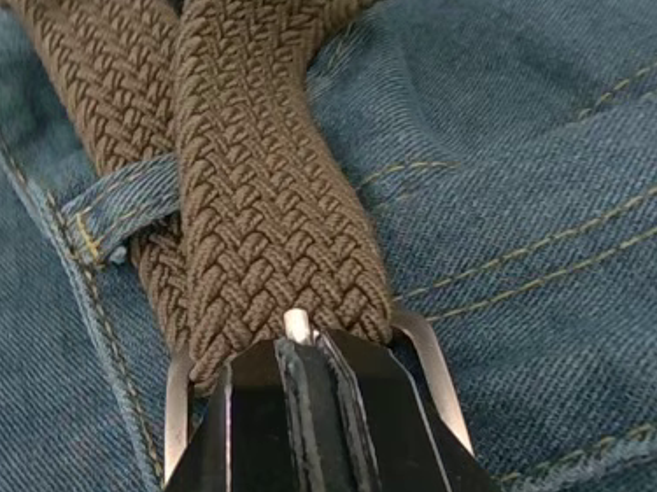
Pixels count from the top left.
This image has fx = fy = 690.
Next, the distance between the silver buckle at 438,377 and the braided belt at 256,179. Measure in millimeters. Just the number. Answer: 43
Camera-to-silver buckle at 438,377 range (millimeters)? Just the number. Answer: 89
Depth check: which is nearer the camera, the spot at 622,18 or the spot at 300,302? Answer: spot at 300,302
